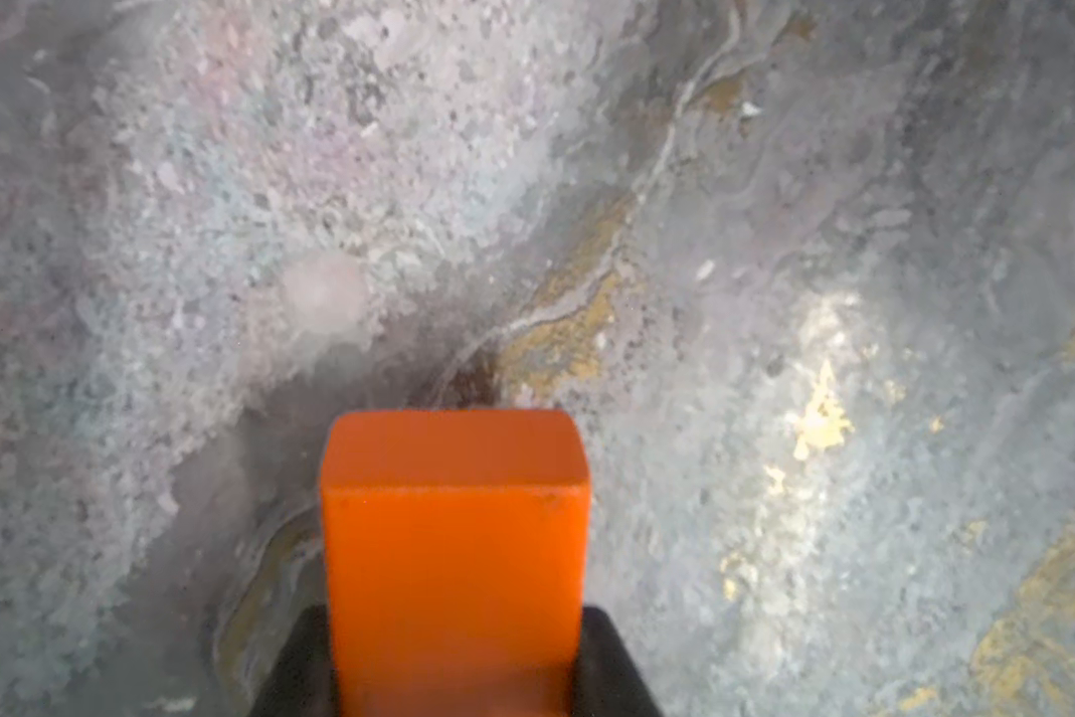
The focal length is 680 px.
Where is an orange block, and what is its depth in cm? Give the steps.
Pixel: (452, 494)
Endpoints: (332, 644), (578, 634)
Size in the image = sqrt((578 - 332)**2 + (644 - 634)**2) = 246 px
Real size ~ 2.8 cm
Depth = focal length * real size / size in the image = 680 * 2.8 / 246 = 7.7 cm
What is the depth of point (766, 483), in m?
0.10
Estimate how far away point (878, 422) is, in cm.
9.8
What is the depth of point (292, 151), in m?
0.09
